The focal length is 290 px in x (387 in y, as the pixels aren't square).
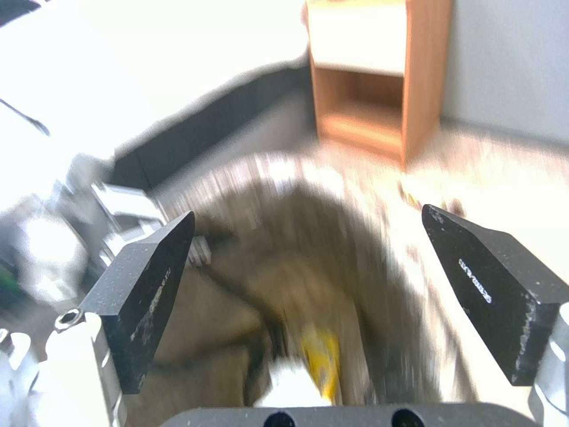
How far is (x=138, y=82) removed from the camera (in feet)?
2.116

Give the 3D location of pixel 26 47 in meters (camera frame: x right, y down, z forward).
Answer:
(-0.498, -0.235, 0.546)

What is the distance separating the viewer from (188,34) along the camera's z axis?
2.256 ft

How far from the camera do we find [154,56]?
654 mm

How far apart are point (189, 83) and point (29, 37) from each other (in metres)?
0.316

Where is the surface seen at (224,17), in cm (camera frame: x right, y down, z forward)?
(-16.4, -38.6, 76.0)

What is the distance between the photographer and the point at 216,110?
810 millimetres

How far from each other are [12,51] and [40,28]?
5.7 cm

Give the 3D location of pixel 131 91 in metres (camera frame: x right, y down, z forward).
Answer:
(-0.347, -0.202, 0.641)

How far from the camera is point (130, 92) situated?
2.100 ft

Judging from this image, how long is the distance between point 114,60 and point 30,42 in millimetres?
139

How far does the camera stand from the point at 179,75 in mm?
723

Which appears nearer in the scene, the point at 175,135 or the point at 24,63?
the point at 24,63

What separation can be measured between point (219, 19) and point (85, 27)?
0.302 metres

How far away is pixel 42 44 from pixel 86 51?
0.241ft

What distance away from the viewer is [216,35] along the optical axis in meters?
0.760

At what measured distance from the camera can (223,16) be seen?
0.757 m

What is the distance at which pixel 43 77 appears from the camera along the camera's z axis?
551mm

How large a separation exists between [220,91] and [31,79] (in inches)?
15.98
